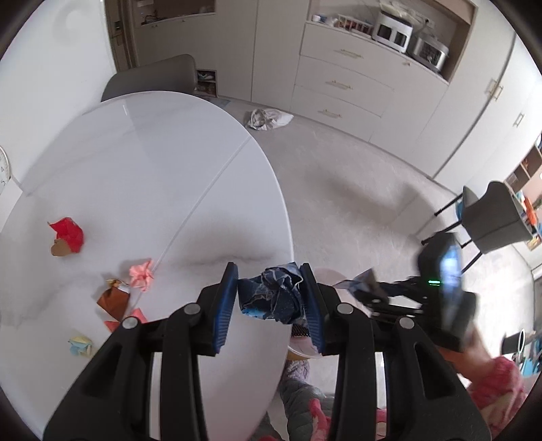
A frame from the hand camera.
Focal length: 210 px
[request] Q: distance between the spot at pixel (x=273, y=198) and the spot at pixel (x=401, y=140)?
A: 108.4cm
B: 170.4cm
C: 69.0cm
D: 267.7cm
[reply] B
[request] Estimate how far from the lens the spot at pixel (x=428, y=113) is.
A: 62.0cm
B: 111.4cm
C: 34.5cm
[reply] B
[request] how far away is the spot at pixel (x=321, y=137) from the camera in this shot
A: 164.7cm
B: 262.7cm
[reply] A
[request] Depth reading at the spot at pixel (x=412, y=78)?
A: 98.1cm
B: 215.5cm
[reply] A
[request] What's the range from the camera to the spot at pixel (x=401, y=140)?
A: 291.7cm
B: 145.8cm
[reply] B
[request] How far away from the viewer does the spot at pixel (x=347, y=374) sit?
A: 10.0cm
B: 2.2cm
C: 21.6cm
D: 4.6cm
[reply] D
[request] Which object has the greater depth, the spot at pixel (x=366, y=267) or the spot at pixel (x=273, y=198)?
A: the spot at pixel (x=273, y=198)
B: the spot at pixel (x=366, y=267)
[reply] B
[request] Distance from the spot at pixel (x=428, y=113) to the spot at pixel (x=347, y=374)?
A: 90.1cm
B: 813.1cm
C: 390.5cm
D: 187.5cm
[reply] D
